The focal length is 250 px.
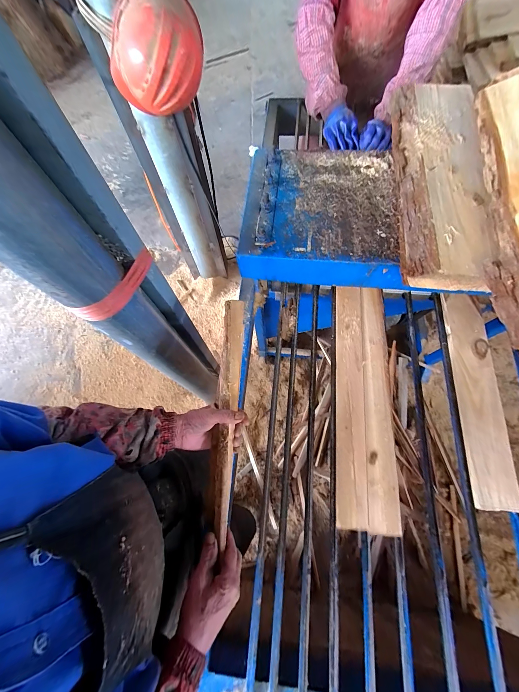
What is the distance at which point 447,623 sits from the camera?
15.36 inches

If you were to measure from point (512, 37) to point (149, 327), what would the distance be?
5.517ft

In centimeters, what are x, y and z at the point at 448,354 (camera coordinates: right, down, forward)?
(40.9, 1.8, 54.2)

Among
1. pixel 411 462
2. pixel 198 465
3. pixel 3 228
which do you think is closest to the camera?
pixel 3 228

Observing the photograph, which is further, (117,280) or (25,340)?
(25,340)

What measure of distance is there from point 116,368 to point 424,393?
5.782ft

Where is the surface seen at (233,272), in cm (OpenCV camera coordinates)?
(-17.4, -49.2, 168.1)

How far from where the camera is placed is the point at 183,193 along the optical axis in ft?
3.499

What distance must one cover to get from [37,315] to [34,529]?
2.058m

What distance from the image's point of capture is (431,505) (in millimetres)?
447

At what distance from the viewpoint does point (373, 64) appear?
0.777 meters

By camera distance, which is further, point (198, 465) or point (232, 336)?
point (198, 465)

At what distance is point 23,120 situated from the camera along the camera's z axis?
24.7cm

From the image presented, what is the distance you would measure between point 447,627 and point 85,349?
6.151 ft

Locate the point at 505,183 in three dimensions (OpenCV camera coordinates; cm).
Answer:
(39.9, -26.3, 40.5)

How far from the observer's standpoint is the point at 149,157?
95.7 cm

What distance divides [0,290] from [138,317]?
7.246ft

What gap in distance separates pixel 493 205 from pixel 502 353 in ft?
4.349

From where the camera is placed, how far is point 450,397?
51.3cm

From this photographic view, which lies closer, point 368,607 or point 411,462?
point 368,607

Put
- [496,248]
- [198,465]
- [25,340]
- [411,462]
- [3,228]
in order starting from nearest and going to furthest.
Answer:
1. [3,228]
2. [496,248]
3. [198,465]
4. [411,462]
5. [25,340]

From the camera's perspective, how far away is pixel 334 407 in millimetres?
503

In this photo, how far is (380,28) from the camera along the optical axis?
0.701 m
